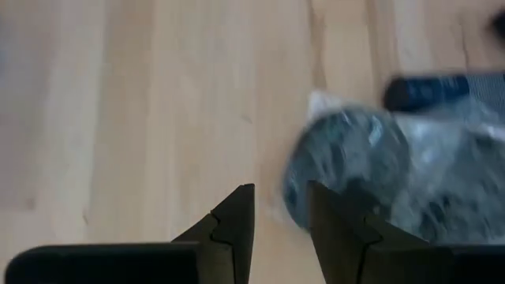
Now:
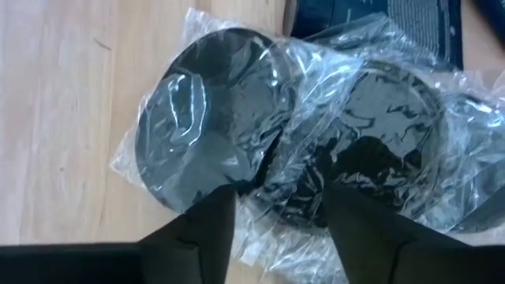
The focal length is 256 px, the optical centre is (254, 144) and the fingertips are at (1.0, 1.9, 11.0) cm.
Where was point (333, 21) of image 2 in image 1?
[432, 101]
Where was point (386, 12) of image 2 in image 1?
[470, 94]
